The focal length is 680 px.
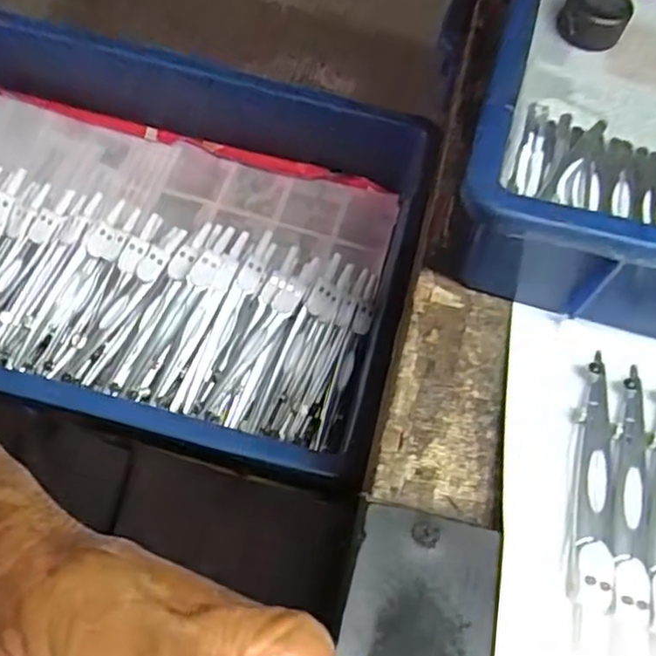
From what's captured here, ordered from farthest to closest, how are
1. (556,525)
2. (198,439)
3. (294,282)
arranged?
(294,282) → (198,439) → (556,525)

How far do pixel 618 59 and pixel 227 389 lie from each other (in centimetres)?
30.4

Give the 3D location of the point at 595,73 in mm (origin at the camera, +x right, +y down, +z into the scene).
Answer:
(152, -144, 392)

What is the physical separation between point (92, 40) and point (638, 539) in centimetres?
51.5

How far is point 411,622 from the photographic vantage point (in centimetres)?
23.6

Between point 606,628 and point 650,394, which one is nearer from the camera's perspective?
point 606,628

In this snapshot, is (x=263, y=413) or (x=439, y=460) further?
(x=263, y=413)

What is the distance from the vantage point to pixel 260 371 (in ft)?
1.411

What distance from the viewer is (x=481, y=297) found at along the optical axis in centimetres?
32.1

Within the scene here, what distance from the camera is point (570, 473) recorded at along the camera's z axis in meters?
0.276

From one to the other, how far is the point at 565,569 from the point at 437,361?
99 millimetres

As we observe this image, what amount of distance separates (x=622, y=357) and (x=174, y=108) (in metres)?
0.421

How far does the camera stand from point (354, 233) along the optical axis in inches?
21.18

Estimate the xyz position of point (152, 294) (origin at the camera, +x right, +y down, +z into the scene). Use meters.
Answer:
(-0.113, -0.021, 0.434)

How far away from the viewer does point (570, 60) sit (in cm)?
39.5

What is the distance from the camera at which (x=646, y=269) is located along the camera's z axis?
10.35 inches

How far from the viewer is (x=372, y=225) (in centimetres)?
54.0

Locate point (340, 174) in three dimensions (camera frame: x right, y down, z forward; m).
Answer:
(0.010, -0.126, 0.565)

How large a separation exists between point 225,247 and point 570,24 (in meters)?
0.240

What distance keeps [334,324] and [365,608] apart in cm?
22.5

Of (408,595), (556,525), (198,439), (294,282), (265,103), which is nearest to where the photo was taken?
(408,595)

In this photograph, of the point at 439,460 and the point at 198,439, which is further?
the point at 198,439

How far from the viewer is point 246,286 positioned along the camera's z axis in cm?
43.0
